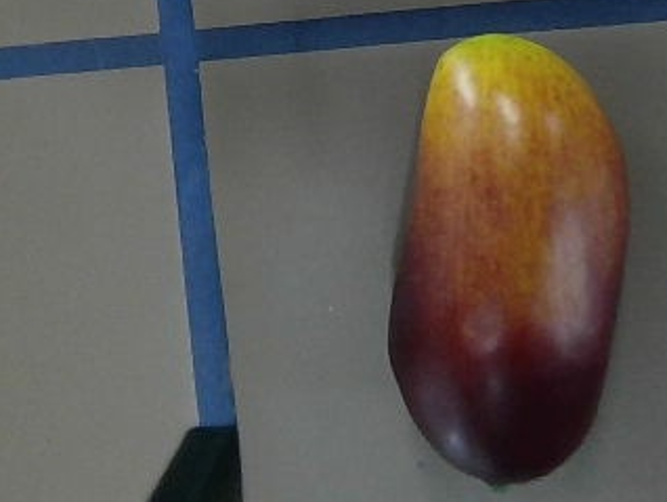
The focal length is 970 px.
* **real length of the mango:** 11.2 centimetres
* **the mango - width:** 5.8 centimetres
